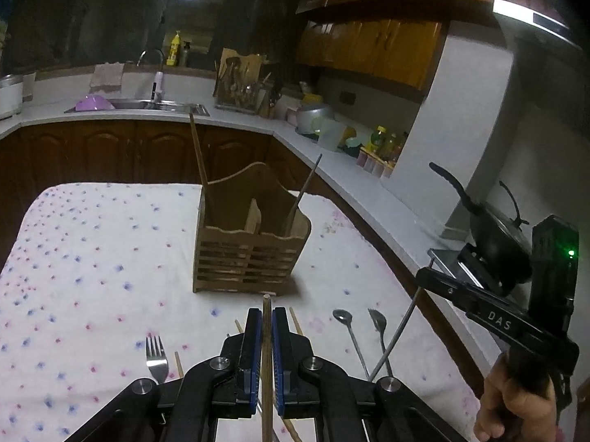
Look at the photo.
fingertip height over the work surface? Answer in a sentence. I'd estimate 185 millimetres.
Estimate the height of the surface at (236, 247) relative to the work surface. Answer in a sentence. It's 87 millimetres up.
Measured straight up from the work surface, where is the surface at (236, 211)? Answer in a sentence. It's 104 millimetres up.
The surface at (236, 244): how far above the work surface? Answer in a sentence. It's 92 millimetres up.
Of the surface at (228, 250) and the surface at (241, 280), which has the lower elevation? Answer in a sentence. The surface at (241, 280) is lower.
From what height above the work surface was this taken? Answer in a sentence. It's 291 millimetres up.
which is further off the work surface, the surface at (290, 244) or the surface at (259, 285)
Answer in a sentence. The surface at (290, 244) is higher.
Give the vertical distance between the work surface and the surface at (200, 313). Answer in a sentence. Its height is 0 millimetres.
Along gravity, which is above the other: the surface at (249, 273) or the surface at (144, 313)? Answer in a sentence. The surface at (249, 273) is higher.
